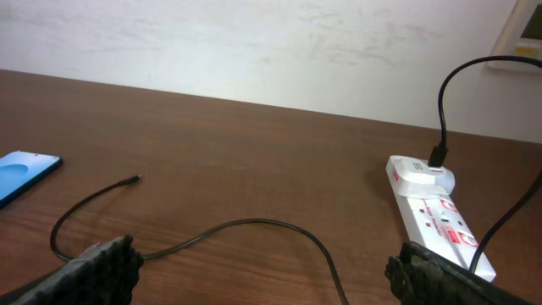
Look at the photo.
How far does the phone at (x=25, y=166) sit to either side of the jaws? 31.7 centimeters to the left
What distance is the phone at (x=25, y=166) from the camera at? 35.4 centimeters
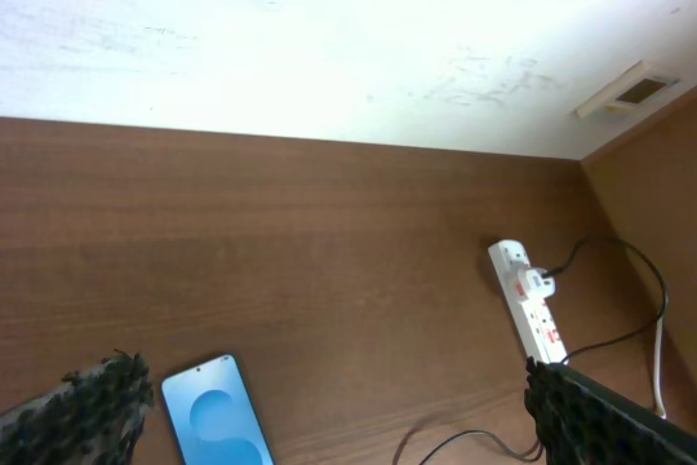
How far does the phone at (x=221, y=438) sit to either side of the jaws? 11.8 centimeters to the left
What distance is the phone at (x=221, y=438) from the camera at? 39.3 centimeters
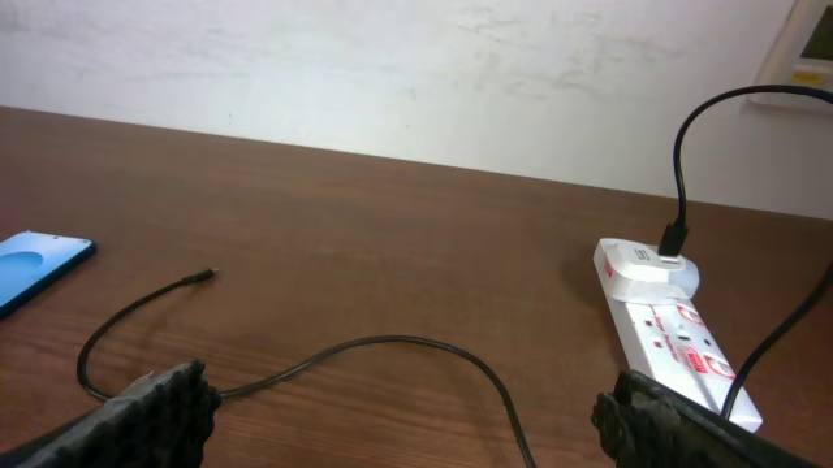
How far does the phone at (x=39, y=255) sit to either side of the jaws? 31.7 centimeters to the left
What distance is the white socket strip at (x=672, y=351) from the camera at? 30.1 centimeters
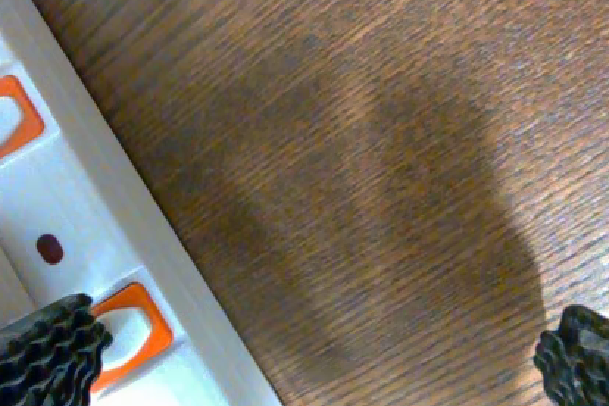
How far does the white socket strip at (x=62, y=189) sit to either side of the jaws? 5.7 centimeters to the left
What distance is the white socket strip at (x=62, y=189) from the camera at? 10.2 centimeters
